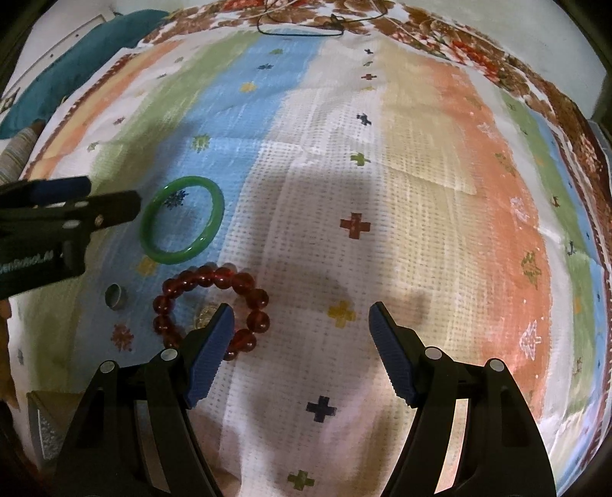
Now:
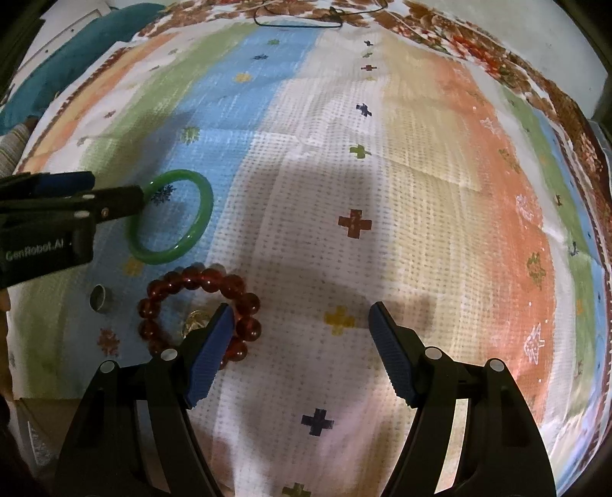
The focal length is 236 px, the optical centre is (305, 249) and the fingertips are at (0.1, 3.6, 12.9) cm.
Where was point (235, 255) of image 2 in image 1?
[245, 255]
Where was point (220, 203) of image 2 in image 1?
[231, 208]
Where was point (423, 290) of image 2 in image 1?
[419, 287]
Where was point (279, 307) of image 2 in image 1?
[286, 302]
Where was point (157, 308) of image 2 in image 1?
[171, 304]
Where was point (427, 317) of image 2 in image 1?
[422, 312]
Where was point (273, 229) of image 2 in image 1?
[281, 231]
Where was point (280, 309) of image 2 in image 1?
[287, 304]
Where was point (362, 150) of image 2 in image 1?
[361, 158]
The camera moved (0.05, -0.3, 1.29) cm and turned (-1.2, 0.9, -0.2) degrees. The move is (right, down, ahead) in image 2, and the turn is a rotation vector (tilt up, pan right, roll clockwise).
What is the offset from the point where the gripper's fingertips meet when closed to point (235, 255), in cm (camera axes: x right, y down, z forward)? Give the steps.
Match in image 1: (245, 255)
Lens distortion: small
Corrected for the turn = (245, 255) rotated by (1.2, -0.9, 0.2) degrees = (241, 250)
Disparity in x = 241 − 235 = 6 px, too small to triangulate
Depth by eye ≈ 13.3 cm
Right of the camera ≈ -4.1 cm
Down from the camera ≈ 0.3 cm
Offset = (right, down, depth) − fingertips = (-4.1, 0.3, 13.3) − (0.1, 3.6, 12.9) = (-4.2, -3.3, 0.4) cm
Is that point where the fingertips would close? no
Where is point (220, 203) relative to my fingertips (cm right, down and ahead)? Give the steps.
Match in image 1: (231, 208)
Lens distortion: small
Corrected for the turn = (231, 208) rotated by (1.2, -0.9, 0.2) degrees = (227, 202)
Disparity in x = 227 − 220 = 7 px, too small to triangulate
Depth by eye ≈ 14.6 cm
Right of the camera ≈ -5.6 cm
Down from the camera ≈ -3.1 cm
Offset = (right, down, depth) − fingertips = (-5.6, -3.1, 14.6) − (0.1, 3.6, 12.9) = (-5.7, -6.7, 1.7) cm
Is that point where the fingertips would close? no
